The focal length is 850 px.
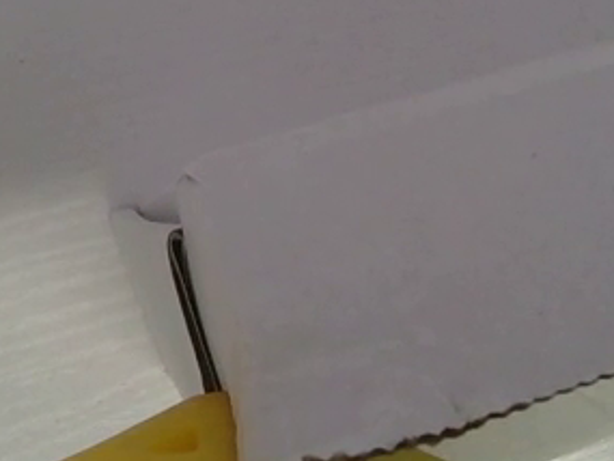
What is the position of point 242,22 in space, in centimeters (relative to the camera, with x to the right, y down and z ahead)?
(-1.5, -4.8, 19.0)

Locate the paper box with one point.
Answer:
(546, 238)

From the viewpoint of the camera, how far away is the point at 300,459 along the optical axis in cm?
7.8

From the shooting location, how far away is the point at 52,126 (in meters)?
0.178

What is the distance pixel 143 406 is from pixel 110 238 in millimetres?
38

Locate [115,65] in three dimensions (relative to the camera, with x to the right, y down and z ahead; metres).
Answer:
(-0.043, -0.036, 0.182)

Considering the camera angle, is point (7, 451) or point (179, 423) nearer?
point (179, 423)

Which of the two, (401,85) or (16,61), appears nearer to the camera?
(16,61)

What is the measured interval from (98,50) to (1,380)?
0.243 ft

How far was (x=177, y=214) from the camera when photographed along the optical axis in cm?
18.8

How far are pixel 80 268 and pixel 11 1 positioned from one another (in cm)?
6.0

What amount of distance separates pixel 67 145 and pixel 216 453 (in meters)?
0.116

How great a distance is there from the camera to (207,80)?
0.188 m

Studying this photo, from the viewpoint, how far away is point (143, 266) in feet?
0.610

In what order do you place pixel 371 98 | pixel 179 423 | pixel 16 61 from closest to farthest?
pixel 179 423
pixel 16 61
pixel 371 98

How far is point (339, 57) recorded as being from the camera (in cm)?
19.8

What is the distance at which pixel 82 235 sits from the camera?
18.2cm

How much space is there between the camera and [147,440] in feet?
0.266
